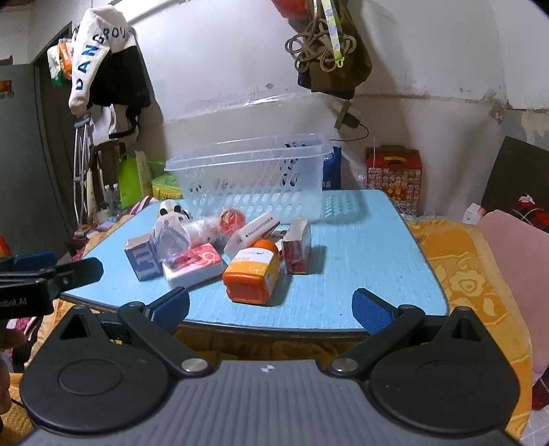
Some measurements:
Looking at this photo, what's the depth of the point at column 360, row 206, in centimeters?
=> 46.5 cm
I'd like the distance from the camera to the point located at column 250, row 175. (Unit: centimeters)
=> 39.0 cm
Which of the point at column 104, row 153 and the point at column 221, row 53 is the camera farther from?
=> the point at column 104, row 153
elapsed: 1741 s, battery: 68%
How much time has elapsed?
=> 1741 seconds have elapsed.
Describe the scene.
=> A light blue tabletop holds a cluster of small boxes and other items in front of a large white bin. Black gripper parts frame the bottom of the view. Behind the table are a pale wall, hanging bags and cloths, and a patterned yellow-brown floor.
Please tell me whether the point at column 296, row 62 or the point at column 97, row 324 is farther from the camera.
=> the point at column 296, row 62
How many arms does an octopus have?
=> An octopus has eight arms.
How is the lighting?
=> Bright and fairly even
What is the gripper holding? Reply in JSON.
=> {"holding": null}
